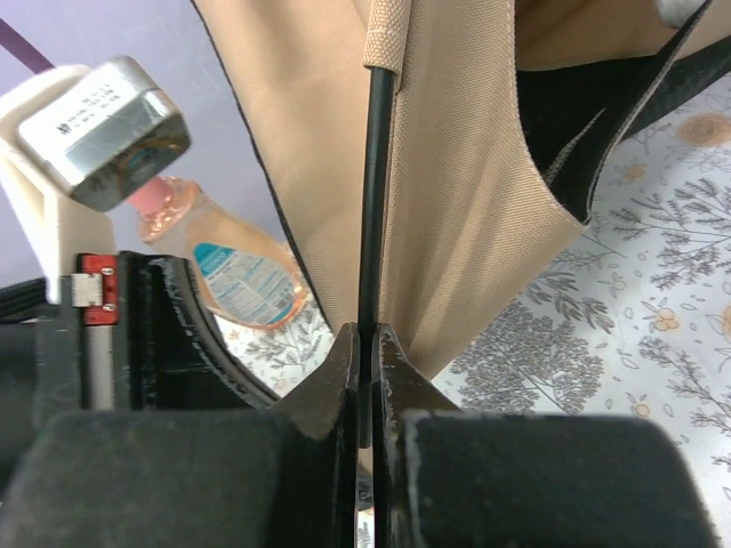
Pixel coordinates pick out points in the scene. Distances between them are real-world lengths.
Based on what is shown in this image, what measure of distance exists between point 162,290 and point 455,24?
0.118m

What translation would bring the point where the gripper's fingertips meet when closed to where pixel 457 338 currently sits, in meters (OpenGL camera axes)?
(0.032, -0.001, -0.004)

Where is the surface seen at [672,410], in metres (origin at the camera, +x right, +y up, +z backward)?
(0.189, -0.082, -0.277)

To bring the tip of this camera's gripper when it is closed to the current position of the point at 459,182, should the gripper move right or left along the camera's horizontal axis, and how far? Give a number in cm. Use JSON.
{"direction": "right", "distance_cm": 3.0}

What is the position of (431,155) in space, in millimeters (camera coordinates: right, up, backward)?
(19, 38, -139)

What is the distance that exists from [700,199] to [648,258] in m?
0.066

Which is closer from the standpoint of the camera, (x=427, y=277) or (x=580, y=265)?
(x=427, y=277)

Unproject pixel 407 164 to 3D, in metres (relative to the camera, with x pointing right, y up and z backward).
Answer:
(0.011, 0.034, -0.134)

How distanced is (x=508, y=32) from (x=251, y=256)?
0.307m

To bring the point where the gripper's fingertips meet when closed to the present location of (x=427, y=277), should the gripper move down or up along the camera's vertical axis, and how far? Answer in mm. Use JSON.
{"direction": "up", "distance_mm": 20}

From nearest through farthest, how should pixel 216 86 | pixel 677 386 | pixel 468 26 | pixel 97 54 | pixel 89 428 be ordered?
pixel 89 428 < pixel 468 26 < pixel 677 386 < pixel 97 54 < pixel 216 86

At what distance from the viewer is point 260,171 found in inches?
20.68

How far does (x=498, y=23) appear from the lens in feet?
0.417

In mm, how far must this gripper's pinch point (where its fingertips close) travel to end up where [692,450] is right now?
239

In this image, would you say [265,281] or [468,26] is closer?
[468,26]

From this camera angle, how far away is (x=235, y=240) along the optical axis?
0.381 metres

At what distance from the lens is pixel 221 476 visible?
0.101 feet

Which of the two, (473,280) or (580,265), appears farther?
(580,265)

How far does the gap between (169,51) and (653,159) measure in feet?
1.461

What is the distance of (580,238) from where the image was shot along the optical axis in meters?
0.367

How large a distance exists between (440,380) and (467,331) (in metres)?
0.210

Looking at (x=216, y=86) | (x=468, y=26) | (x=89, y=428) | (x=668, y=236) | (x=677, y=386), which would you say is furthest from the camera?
(x=216, y=86)

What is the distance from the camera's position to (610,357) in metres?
0.309

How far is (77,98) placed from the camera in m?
0.131

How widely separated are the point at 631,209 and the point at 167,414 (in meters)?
0.406

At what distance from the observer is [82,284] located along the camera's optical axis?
0.401ft

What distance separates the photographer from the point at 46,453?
0.032 meters
